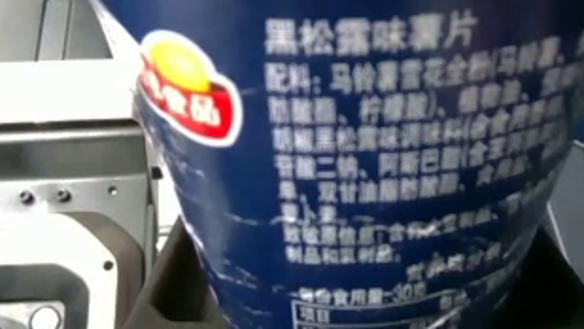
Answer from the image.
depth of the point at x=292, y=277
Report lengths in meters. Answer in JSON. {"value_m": 0.065}
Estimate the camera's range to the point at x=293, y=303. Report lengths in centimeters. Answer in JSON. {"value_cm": 6.8}
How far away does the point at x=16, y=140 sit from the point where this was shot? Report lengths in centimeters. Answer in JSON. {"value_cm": 41.5}
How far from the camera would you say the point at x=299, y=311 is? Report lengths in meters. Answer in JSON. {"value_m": 0.069}
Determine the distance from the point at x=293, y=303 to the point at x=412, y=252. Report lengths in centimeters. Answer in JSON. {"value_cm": 1.5}
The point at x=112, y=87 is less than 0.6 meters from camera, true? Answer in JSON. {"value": true}
